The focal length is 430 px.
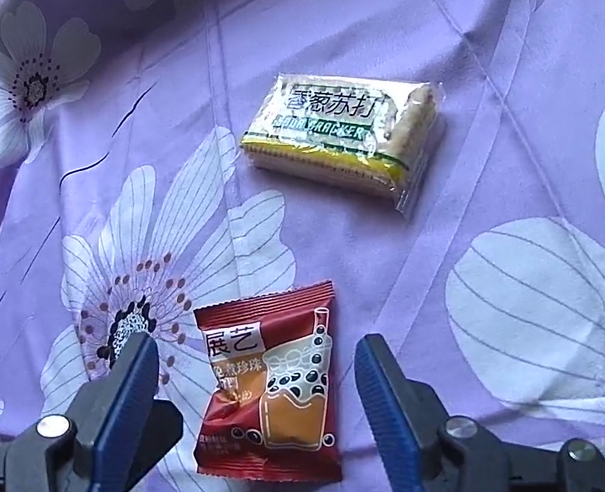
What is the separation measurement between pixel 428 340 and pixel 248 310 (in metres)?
0.076

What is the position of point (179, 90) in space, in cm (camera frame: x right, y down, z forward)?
(-9.9, -12.7, 32.7)

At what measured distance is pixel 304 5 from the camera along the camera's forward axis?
0.287 metres

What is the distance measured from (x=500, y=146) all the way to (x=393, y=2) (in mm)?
132

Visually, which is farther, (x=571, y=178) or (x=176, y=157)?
(x=176, y=157)

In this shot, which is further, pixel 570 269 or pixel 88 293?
pixel 88 293

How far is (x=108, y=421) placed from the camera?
0.077 metres

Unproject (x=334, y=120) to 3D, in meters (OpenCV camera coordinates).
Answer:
(0.016, -0.060, 0.201)

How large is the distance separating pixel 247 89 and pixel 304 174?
101 millimetres

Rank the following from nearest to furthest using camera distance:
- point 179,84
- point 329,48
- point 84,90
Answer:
point 329,48 < point 179,84 < point 84,90

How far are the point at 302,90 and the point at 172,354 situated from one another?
159 millimetres

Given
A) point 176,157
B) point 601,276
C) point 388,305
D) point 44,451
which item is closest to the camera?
point 44,451

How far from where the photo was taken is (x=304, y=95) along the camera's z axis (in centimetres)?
22.0

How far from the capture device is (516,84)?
0.568 ft

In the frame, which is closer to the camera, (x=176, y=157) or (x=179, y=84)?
(x=176, y=157)

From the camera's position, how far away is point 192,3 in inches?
15.79

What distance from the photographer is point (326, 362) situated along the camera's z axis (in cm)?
16.3

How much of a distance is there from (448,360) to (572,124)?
0.364 ft

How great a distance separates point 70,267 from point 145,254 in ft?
0.220

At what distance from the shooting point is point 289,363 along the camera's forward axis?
16.6 centimetres

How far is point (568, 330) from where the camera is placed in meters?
0.128

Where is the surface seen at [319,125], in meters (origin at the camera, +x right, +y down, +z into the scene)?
(0.009, -0.058, 0.205)

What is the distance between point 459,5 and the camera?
20.4 centimetres
